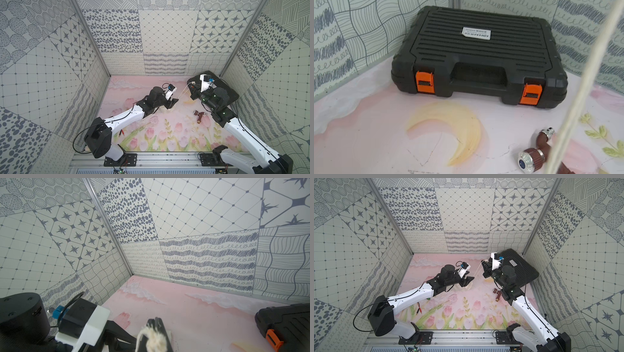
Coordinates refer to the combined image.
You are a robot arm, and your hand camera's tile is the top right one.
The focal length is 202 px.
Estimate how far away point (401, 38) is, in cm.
60.0
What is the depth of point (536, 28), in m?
0.53
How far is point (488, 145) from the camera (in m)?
0.39
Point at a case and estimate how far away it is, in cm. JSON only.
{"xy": [484, 53], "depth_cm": 44.7}
